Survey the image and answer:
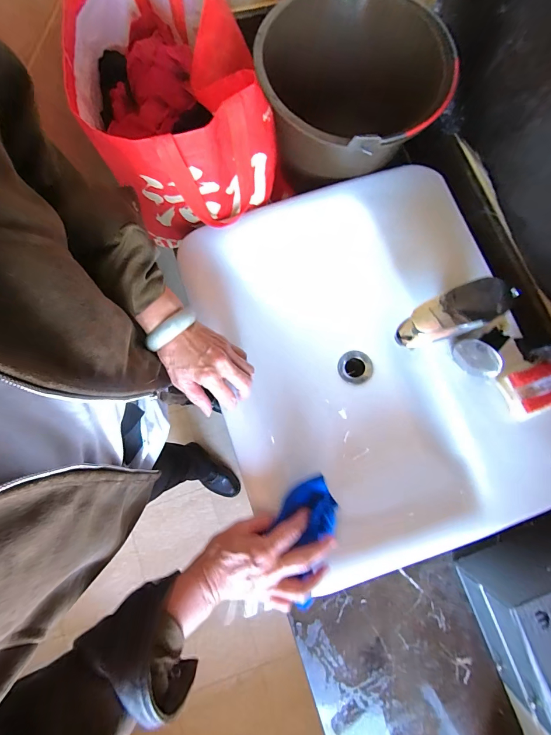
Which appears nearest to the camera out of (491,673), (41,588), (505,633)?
(41,588)

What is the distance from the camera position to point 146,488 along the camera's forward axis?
1.183ft

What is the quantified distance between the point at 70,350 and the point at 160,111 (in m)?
0.400

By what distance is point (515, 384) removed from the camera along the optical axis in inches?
16.49

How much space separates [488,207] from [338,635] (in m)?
0.677

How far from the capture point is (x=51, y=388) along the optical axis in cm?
17.0

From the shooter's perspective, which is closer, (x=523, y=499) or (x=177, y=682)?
(x=177, y=682)

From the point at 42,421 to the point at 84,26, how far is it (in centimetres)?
57.0

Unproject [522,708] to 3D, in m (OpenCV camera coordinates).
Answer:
(0.325, 0.448, 0.429)

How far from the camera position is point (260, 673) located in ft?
3.379

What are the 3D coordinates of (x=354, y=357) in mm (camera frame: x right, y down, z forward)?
(140, -17, 583)

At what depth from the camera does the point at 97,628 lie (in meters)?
0.312

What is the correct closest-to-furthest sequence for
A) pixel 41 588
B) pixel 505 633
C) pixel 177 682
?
pixel 41 588, pixel 177 682, pixel 505 633

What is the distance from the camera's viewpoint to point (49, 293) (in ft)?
0.605

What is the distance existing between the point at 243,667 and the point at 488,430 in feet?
3.652

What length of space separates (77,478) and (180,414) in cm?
95.2

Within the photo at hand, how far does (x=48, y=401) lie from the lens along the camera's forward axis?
7.53 inches

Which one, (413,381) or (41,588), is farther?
(413,381)

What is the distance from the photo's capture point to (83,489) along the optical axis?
0.215 metres

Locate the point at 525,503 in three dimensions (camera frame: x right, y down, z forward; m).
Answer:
(0.323, 0.175, 0.422)

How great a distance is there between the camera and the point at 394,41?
0.471 meters

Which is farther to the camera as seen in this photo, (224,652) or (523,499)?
(224,652)

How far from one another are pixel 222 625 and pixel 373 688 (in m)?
0.776
